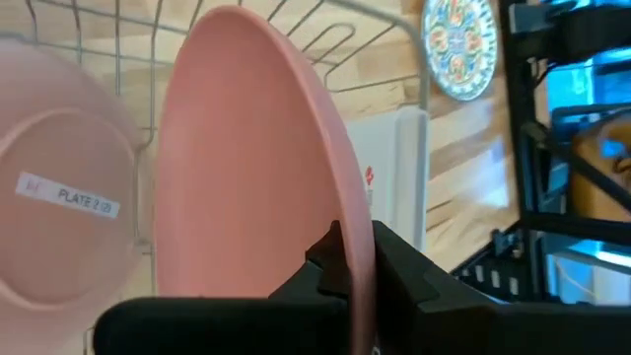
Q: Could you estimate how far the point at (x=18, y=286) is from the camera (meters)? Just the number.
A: 0.25
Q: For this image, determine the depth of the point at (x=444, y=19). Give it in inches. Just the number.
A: 21
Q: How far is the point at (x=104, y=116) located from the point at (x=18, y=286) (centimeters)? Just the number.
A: 15
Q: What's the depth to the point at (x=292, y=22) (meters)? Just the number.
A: 0.38
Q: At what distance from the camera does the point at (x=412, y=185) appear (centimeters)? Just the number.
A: 52
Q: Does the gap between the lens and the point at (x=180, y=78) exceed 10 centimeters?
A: Yes.
